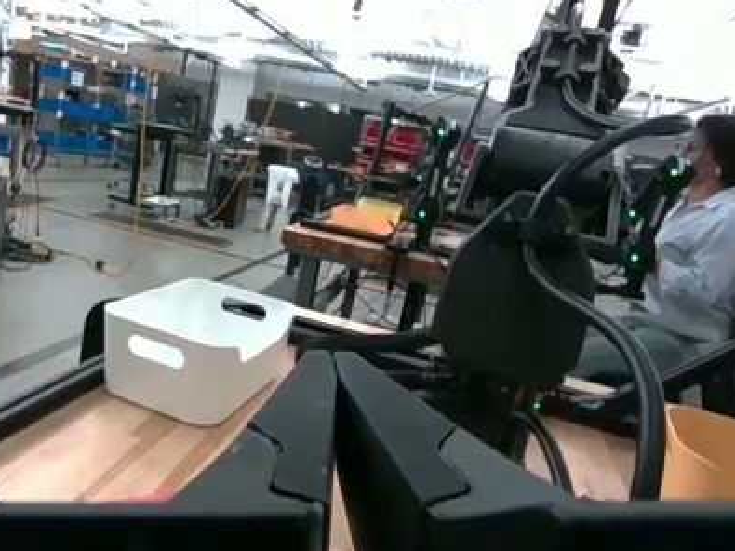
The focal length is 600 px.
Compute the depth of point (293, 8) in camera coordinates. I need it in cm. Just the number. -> 508.7
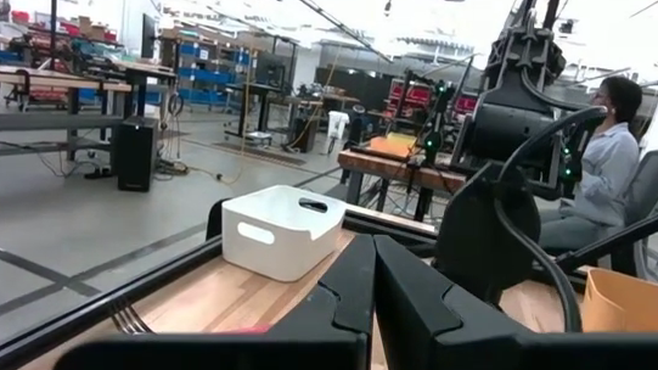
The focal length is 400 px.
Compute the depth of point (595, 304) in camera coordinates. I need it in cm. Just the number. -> 48.7
